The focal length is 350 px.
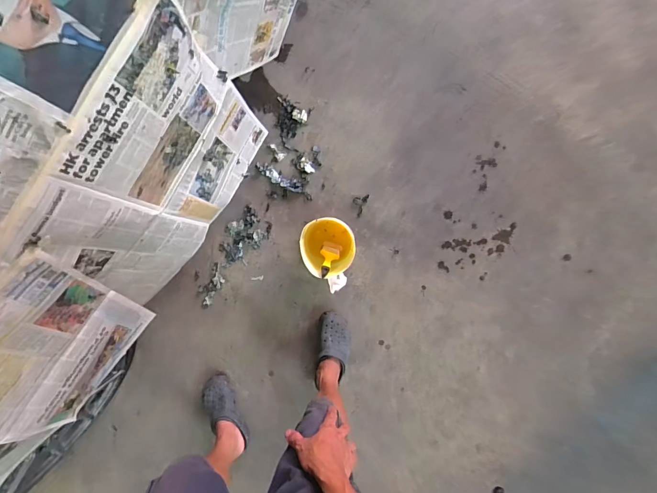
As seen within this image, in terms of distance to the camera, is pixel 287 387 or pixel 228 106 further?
pixel 287 387

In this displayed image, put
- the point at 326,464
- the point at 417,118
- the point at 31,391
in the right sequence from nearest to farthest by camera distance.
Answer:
the point at 326,464, the point at 31,391, the point at 417,118

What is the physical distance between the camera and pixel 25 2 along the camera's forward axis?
35.4cm

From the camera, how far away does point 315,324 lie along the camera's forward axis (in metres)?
1.17

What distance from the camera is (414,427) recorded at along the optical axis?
1211mm

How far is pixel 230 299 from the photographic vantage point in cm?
117.6

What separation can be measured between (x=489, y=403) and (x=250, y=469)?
837 mm

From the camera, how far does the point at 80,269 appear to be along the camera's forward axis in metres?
0.63

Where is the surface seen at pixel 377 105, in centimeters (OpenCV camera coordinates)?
(15.4, -44.2, 109.2)

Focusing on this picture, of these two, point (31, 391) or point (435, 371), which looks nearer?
point (31, 391)

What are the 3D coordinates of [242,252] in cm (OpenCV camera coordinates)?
(-28.4, 2.1, 115.3)

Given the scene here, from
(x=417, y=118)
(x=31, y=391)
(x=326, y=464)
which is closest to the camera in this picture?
(x=326, y=464)

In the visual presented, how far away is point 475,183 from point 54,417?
127.6cm

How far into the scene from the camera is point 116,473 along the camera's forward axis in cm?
124.2

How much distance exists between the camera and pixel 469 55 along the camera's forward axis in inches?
42.68

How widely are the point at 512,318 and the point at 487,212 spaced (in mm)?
352

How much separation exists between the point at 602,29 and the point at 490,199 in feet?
2.04

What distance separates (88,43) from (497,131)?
107.3 cm

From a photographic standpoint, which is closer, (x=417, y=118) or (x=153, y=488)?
(x=153, y=488)

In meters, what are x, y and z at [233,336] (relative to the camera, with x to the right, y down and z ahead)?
(-0.322, 0.308, 1.190)

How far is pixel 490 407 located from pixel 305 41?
1.34m

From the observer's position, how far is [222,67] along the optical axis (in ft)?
2.39

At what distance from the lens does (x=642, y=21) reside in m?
1.10
